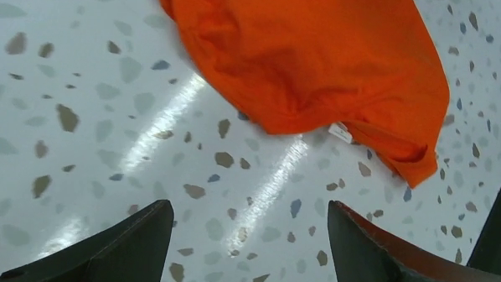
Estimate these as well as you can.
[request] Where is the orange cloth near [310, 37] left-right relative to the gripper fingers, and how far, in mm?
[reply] right: 50
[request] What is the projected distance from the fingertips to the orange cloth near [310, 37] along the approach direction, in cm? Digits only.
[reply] 19.7
